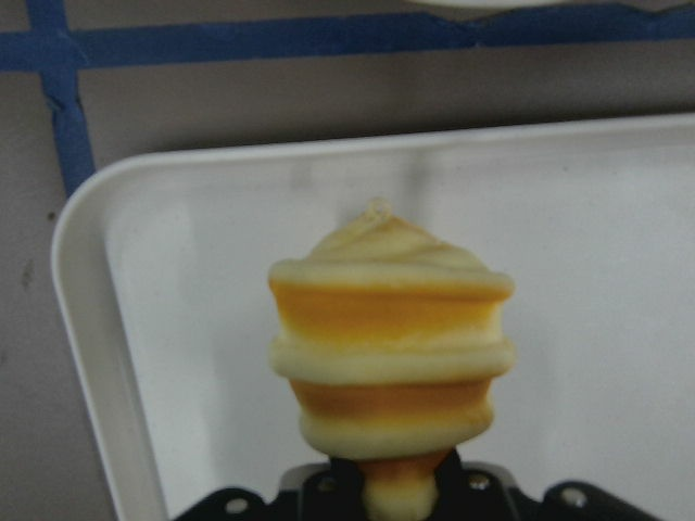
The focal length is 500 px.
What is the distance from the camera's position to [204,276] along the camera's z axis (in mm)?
155

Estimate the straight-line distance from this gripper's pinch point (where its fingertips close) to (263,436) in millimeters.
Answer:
43

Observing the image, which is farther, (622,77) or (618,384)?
(618,384)

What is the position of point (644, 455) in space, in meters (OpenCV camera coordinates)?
(0.104, 0.068, 0.177)

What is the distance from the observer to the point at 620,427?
174mm

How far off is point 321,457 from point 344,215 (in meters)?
0.078

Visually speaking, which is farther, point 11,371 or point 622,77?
point 11,371

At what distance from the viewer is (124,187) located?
0.468 ft

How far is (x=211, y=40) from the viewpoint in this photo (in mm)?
138

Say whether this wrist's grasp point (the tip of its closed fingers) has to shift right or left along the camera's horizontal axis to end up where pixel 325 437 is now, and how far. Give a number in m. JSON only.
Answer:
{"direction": "left", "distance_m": 0.018}

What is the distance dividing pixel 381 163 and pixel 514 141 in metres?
0.037

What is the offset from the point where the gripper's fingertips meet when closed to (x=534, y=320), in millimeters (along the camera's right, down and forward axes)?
(47, -39, 1)

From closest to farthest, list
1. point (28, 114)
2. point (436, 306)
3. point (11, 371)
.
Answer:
point (436, 306) < point (28, 114) < point (11, 371)

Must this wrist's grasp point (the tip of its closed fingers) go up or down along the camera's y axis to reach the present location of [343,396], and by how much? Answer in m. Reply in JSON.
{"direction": "up", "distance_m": 0.028}

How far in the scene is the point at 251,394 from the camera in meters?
0.167

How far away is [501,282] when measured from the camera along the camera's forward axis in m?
0.134

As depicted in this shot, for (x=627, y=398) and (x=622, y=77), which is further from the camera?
(x=627, y=398)

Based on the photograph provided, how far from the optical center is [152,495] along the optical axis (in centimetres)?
17.7

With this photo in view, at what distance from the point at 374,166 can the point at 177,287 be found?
70 millimetres

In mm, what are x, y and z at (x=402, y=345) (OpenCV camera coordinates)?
(12, 19, 113)

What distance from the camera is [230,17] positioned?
0.446 ft

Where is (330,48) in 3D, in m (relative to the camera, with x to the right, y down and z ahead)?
(-0.005, -0.059, 0.139)

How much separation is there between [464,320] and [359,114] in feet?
0.217

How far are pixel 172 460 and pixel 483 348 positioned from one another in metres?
0.118

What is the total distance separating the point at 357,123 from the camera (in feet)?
0.476

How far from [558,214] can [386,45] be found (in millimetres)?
71

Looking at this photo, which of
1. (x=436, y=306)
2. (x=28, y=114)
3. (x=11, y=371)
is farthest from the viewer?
(x=11, y=371)
